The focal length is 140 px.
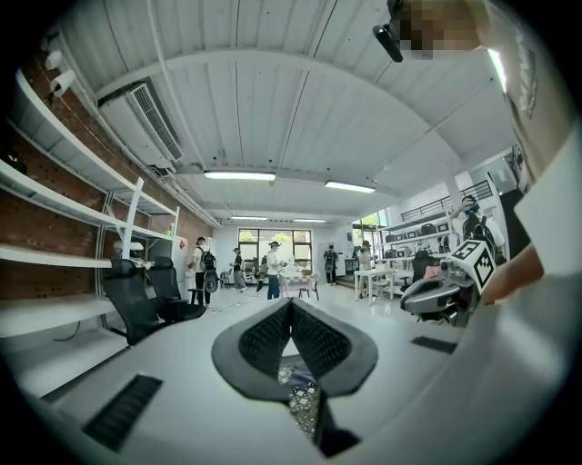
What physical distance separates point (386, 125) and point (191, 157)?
328.5cm

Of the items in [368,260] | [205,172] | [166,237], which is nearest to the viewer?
[166,237]

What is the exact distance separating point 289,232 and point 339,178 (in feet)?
9.510

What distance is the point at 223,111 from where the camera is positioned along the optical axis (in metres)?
1.295

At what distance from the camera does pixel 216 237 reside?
5.221 m

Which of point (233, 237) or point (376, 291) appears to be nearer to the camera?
point (376, 291)

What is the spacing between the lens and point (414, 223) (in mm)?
2761

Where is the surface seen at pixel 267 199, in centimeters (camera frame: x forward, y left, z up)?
(397.5, 70.3, 98.2)

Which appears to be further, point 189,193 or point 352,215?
point 352,215

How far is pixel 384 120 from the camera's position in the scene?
1375 millimetres

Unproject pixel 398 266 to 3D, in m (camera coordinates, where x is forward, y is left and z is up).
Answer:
(3.346, -3.123, -1.002)

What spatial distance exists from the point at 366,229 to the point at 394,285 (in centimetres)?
253.0

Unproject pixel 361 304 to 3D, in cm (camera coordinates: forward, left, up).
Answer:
(282.7, -165.6, -172.1)

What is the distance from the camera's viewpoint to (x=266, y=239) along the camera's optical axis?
5.192 m

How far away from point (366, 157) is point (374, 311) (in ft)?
10.071

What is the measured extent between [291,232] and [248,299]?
2.820 meters

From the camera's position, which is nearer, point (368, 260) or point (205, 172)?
point (205, 172)

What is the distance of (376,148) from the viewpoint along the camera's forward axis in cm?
194.0

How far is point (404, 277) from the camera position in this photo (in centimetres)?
238.1

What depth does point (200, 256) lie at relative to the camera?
260.2cm

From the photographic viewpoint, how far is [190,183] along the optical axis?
2.796m

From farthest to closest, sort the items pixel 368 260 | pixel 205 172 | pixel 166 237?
1. pixel 368 260
2. pixel 205 172
3. pixel 166 237

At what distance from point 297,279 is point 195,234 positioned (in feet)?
11.636
